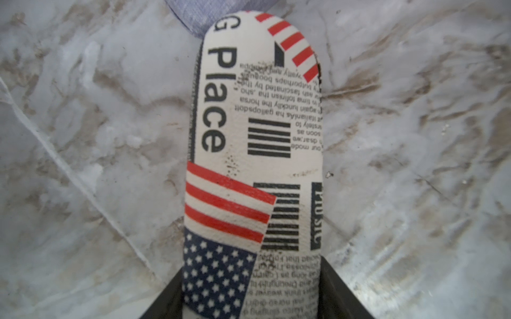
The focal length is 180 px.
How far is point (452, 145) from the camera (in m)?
0.096
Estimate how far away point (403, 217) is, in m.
0.097
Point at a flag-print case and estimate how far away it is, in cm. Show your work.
Location: (254, 166)
Edges: (187, 164), (321, 167)
Size in the image = sqrt((321 - 187)^2 + (167 - 164)^2) = 134 px
Real size: about 5.5 cm
Distance = focal length * real size / size in the image = 180 * 5.5 / 134 = 7.4 cm
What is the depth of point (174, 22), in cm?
11.7
